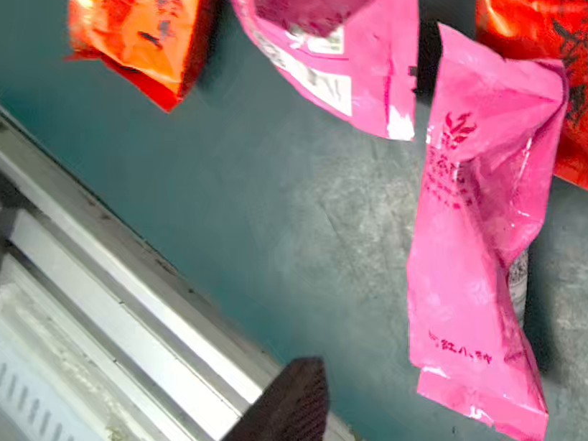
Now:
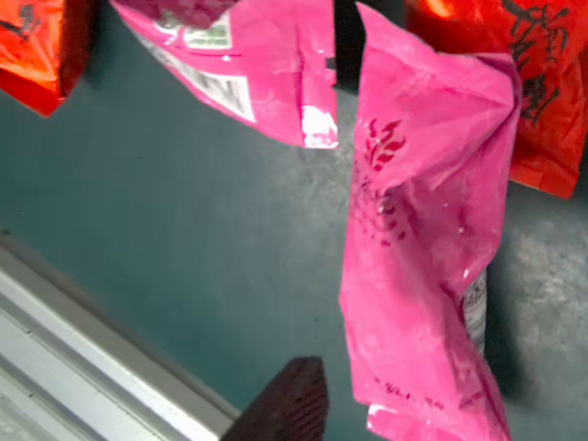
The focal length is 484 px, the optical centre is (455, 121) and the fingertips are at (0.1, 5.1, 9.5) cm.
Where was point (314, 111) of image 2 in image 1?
[395, 110]
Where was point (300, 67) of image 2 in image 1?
[390, 73]
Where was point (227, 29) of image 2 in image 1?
[341, 38]
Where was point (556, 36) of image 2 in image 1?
out of view
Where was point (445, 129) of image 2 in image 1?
[508, 118]
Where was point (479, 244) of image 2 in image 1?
[527, 221]
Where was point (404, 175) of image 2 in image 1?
[475, 151]
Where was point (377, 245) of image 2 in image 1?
[449, 208]
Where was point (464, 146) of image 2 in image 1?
[522, 132]
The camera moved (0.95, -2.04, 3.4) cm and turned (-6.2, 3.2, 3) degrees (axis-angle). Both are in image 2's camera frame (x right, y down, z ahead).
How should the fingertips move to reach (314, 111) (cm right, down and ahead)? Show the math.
Same point in image 1: (395, 110)
Lens distortion: small
Without the rotation = (395, 110) rotated by (6.2, -3.2, -3) degrees = (365, 61)
Parallax in x = 365 - 314 = 51 px
Pixels from centre = 365 - 455 = -90 px
Depth = (focal length * move right - pixels from centre * move ahead) / parallax = (484 * 0.95 - (-90) * 3.4) / 51 = (459.8 - (-306)) / 51 = 765.8 / 51 = 15.0 cm
Right of the camera = (x - centre x) * depth / focal length = (314 - 455) * 15.0 / 484 = -4.4 cm
Down from the camera = (y - centre y) * depth / focal length = (111 - 121) * 15.0 / 484 = -0.3 cm
From the fingertips = (right, down, depth) - fingertips = (-4.4, -0.3, 15.0) - (0.1, 5.1, 9.5) = (-4.5, -5.4, 5.5) cm
Would closing now pinch that exact spot? no
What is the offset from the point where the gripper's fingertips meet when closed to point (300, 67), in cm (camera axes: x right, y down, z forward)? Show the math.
Same point in image 1: (390, 73)
Lens distortion: small
Without the rotation = (390, 73) rotated by (6.2, -3.2, -3) degrees = (357, 23)
Parallax in x = 357 - 300 = 57 px
Pixels from centre = 357 - 455 = -98 px
Depth = (focal length * move right - pixels from centre * move ahead) / parallax = (484 * 0.95 - (-98) * 3.4) / 57 = (459.8 - (-333.2)) / 57 = 793 / 57 = 13.9 cm
Right of the camera ~ -4.5 cm
Down from the camera ~ -1.4 cm
From the fingertips = (right, down, depth) - fingertips = (-4.5, -1.4, 13.9) - (0.1, 5.1, 9.5) = (-4.6, -6.5, 4.4) cm
Would closing now pinch that exact spot? no
